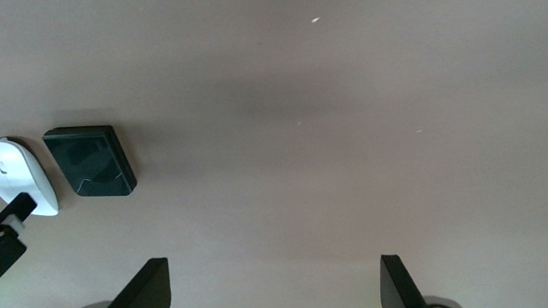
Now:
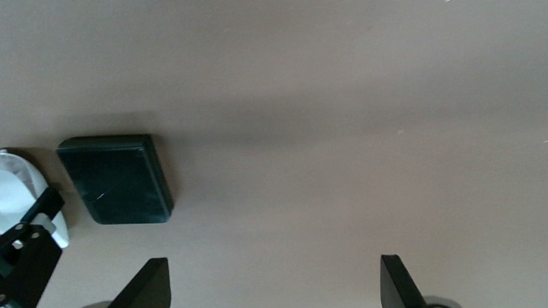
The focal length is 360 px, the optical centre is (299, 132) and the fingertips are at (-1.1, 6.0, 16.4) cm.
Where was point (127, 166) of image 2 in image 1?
[95, 150]
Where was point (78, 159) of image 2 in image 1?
[59, 145]
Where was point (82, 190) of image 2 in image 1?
[64, 170]
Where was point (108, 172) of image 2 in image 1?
[81, 155]
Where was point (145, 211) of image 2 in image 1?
[112, 187]
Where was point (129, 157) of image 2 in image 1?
[96, 143]
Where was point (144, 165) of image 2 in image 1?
[107, 150]
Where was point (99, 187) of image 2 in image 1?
[77, 168]
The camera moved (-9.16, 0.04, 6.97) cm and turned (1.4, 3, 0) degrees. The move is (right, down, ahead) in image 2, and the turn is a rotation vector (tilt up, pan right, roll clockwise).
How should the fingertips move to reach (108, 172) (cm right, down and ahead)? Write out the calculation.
Same point in image 1: (81, 155)
Lens distortion: small
With the camera's turn undone = (81, 155) rotated by (-1.4, -3, 0) degrees = (54, 165)
Disparity in x = 54 − 108 = -54 px
Pixels from centre = 54 − 299 = -245 px
Depth = (focal length × move right − pixels from centre × move ahead) ÷ disparity = (360 × (-9.16) − (-245) × 6.97) ÷ (-54) = (-3297.6 − (-1707.65)) ÷ (-54) = -1589.95 ÷ (-54) = 29.4 cm
Right of the camera = (x − centre x) × depth ÷ focal length = (108 − 299) × 29.4 ÷ 360 = -15.6 cm
Down from the camera = (y − centre y) × depth ÷ focal length = (172 − 132) × 29.4 ÷ 360 = 3.3 cm
From the fingertips = (right, down, depth) − fingertips = (-15.6, 3.3, 29.4) − (-1.1, 6.0, 16.4) = (-14.5, -2.7, 13.0) cm
Is that point where the fingertips would close? no
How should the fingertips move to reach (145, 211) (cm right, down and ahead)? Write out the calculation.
Same point in image 1: (112, 187)
Lens distortion: small
With the camera's turn undone = (112, 187) rotated by (-1.4, -3, 0) degrees = (87, 198)
Disparity in x = 87 − 145 = -58 px
Pixels from centre = 87 − 299 = -212 px
Depth = (focal length × move right − pixels from centre × move ahead) ÷ disparity = (360 × (-9.16) − (-212) × 6.97) ÷ (-58) = (-3297.6 − (-1477.64)) ÷ (-58) = -1819.96 ÷ (-58) = 31.4 cm
Right of the camera = (x − centre x) × depth ÷ focal length = (145 − 299) × 31.4 ÷ 360 = -13.4 cm
Down from the camera = (y − centre y) × depth ÷ focal length = (211 − 132) × 31.4 ÷ 360 = 6.9 cm
From the fingertips = (right, down, depth) − fingertips = (-13.4, 6.9, 31.4) − (-1.1, 6.0, 16.4) = (-12.3, 0.9, 15.0) cm
Is that point where the fingertips would close? no
